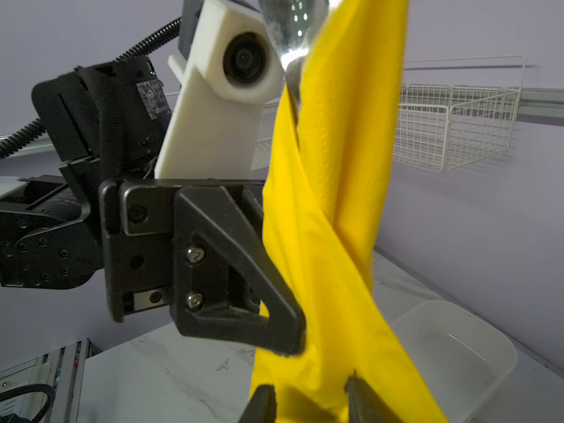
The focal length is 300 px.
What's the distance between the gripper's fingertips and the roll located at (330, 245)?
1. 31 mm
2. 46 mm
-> 2
